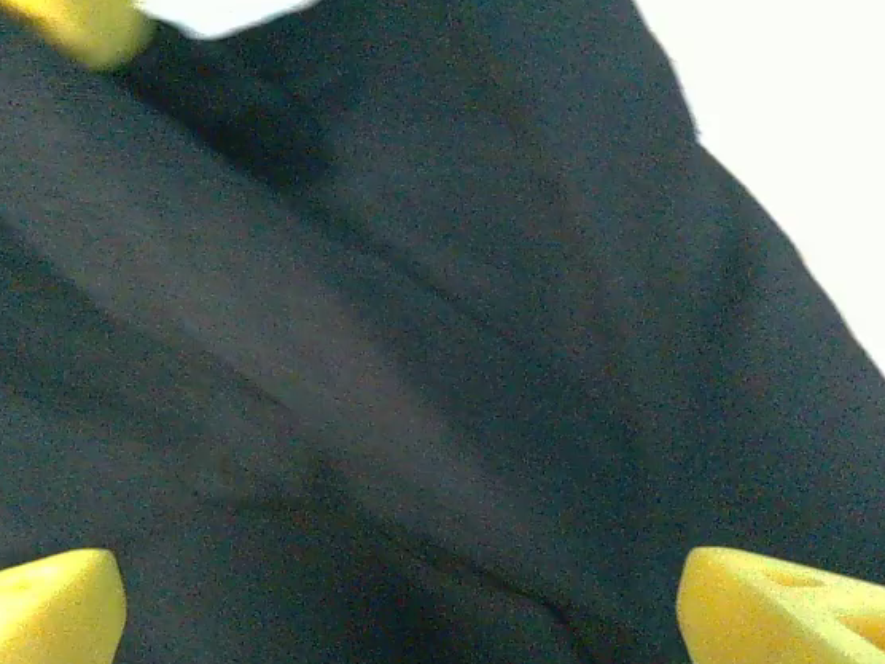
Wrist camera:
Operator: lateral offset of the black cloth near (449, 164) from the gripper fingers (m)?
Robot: Right 0.019 m
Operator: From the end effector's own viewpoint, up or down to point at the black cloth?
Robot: Up
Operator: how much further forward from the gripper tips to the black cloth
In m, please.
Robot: 0.157 m
